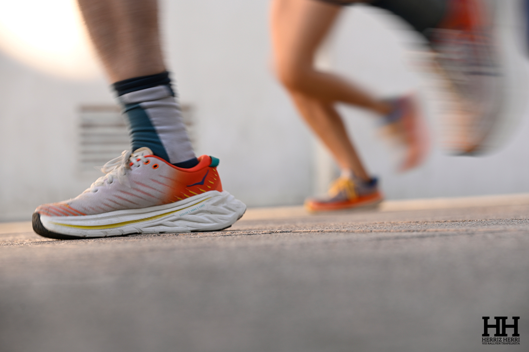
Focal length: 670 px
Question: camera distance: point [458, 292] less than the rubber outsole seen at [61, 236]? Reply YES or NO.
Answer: YES

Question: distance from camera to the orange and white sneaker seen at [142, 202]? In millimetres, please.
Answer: 931

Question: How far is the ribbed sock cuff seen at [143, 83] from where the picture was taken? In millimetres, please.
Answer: 929

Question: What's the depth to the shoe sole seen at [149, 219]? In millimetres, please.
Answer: 938

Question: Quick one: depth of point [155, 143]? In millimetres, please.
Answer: 944

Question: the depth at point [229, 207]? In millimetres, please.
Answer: 969

